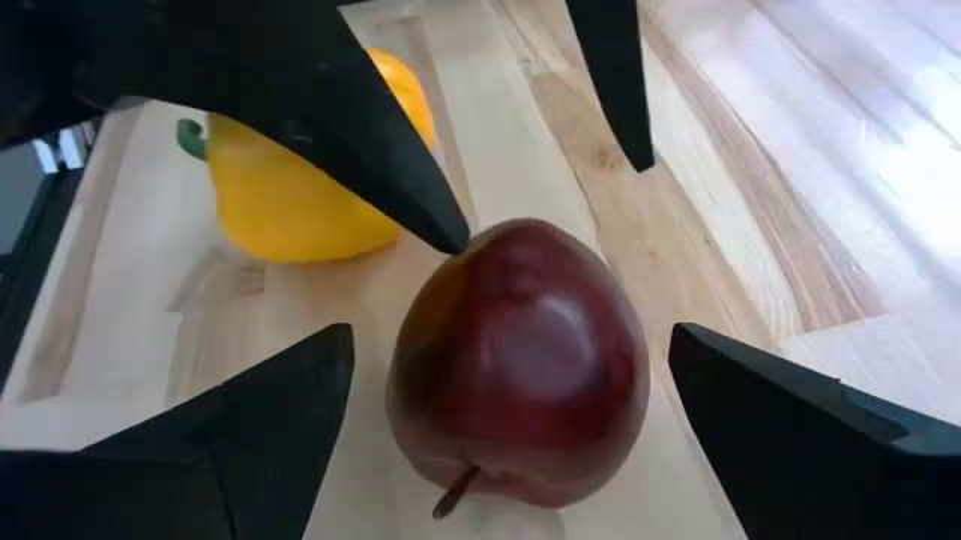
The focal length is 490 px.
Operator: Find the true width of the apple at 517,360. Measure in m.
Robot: 0.061 meters
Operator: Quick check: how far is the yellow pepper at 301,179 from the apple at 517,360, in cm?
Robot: 9.3 centimeters
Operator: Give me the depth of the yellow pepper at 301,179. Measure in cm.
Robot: 15.1 centimeters
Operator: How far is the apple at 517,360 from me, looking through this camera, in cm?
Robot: 10.0 centimeters
